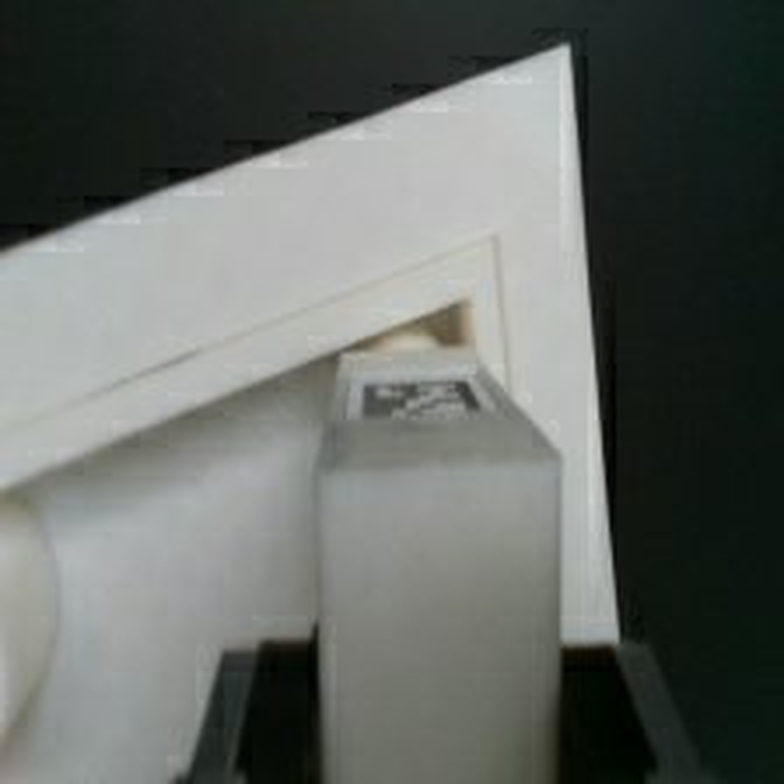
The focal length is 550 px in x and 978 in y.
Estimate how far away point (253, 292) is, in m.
0.12
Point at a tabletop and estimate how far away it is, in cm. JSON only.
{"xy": [281, 316], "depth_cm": 12.7}
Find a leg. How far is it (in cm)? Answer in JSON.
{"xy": [439, 544], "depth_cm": 7.0}
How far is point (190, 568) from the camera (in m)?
0.16
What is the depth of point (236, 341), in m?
0.13
